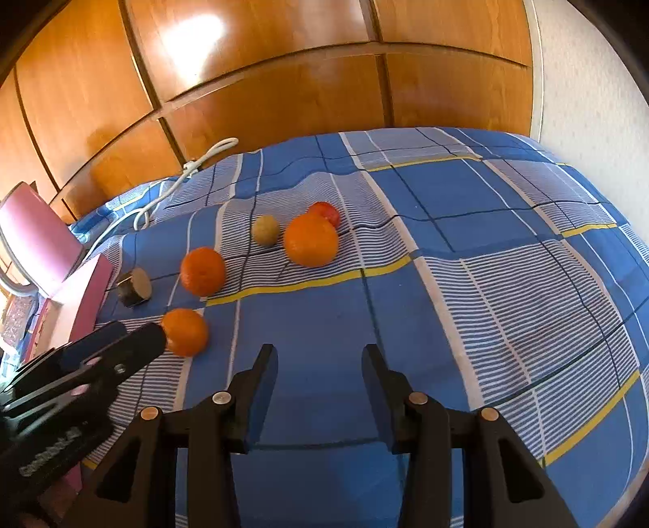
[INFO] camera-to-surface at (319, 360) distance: 0.137 m
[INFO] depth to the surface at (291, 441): 0.107 m
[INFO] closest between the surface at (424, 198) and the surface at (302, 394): the surface at (302, 394)
